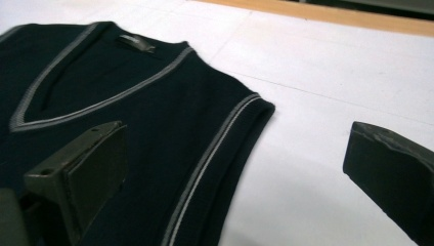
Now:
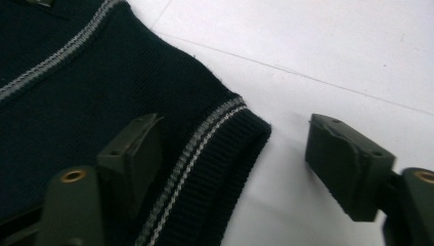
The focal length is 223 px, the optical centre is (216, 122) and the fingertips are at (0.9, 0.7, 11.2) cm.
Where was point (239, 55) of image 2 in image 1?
[257, 78]
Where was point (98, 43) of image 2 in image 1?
[180, 69]
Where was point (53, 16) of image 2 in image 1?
[155, 58]
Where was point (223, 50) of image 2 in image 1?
[249, 75]
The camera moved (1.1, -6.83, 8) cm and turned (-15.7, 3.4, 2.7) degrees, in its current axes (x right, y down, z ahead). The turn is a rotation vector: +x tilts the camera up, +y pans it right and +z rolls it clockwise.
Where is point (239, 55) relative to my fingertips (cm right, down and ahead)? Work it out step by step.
Match in image 1: (257, 78)
Lens distortion: small
Without the rotation = (257, 78) rotated by (15.7, -3.4, -2.7) degrees = (243, 8)
Disparity in y = 8 - 55 = -47 px
Pixels from centre = 8 - 122 = -114 px
Depth = (focal length * move down - pixels from centre * move ahead) / disparity = (223 * (-6.83) - (-114) * 8) / (-47) = (-1523.09 - (-912)) / (-47) = -611.09 / (-47) = 13.0 cm
Right of the camera = (x - centre x) * depth / focal length = (239 - 216) * 13.0 / 223 = 1.3 cm
Down from the camera = (y - centre y) * depth / focal length = (55 - 122) * 13.0 / 223 = -3.9 cm
Offset = (right, down, depth) - fingertips = (1.3, -3.9, 13.0) - (0.9, 0.7, 11.2) = (0.4, -4.6, 1.8) cm
Between the fingers? no
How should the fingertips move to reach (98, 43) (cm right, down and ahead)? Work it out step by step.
Match in image 1: (180, 69)
Lens distortion: small
Without the rotation = (180, 69) rotated by (15.7, -3.4, -2.7) degrees = (157, -1)
Disparity in x = 157 - 98 = 59 px
Pixels from centre = 157 - 216 = -59 px
Depth = (focal length * move right - pixels from centre * move ahead) / disparity = (223 * 1.1 - (-59) * 8) / 59 = (245.3 - (-472)) / 59 = 717.3 / 59 = 12.2 cm
Right of the camera = (x - centre x) * depth / focal length = (98 - 216) * 12.2 / 223 = -6.5 cm
Down from the camera = (y - centre y) * depth / focal length = (43 - 122) * 12.2 / 223 = -4.3 cm
Offset = (right, down, depth) - fingertips = (-6.5, -4.3, 12.2) - (0.9, 0.7, 11.2) = (-7.4, -5.0, 1.0) cm
Between the fingers? no
